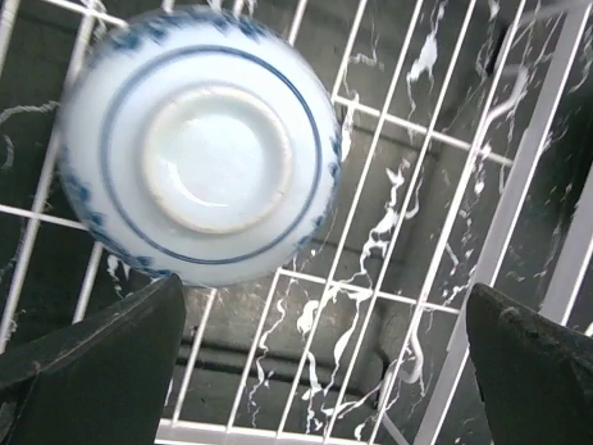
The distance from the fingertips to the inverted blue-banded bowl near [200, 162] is 59 mm.
